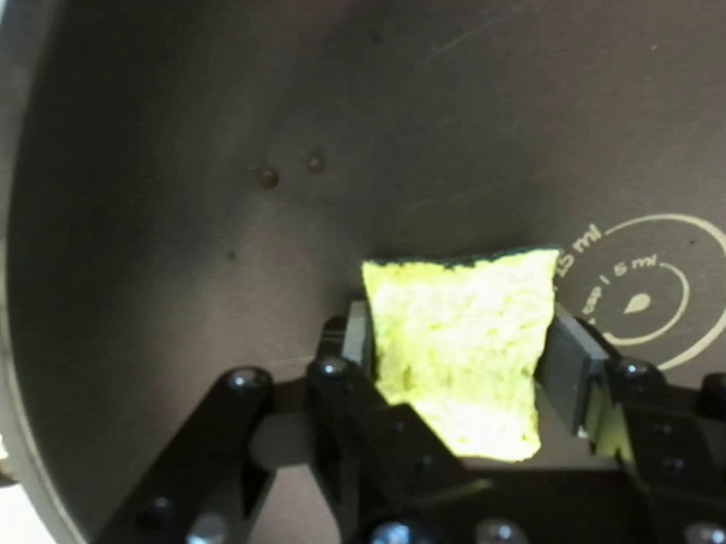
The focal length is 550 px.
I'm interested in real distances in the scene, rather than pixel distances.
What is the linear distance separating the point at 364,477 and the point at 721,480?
5.2 cm

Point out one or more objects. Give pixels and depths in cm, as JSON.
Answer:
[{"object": "yellow-green sponge", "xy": [468, 333], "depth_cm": 14.9}]

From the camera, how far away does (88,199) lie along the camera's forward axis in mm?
134

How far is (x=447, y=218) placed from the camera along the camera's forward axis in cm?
15.5

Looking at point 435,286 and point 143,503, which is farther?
point 435,286

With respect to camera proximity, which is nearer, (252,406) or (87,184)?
(252,406)

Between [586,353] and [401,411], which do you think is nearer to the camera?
[401,411]

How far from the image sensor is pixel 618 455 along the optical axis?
0.102 meters

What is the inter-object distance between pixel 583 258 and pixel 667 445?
81 millimetres

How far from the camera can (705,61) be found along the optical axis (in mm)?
139

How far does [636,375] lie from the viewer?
4.73 inches

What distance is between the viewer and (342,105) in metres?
0.138

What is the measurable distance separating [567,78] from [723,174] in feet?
0.178

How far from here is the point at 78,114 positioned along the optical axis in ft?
0.399

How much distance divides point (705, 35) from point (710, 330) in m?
0.092

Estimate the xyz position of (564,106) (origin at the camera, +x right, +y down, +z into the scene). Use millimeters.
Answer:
(51, -42, 142)

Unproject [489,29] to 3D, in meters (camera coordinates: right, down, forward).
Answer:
(0.030, -0.057, 0.132)

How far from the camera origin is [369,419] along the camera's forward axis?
0.314ft
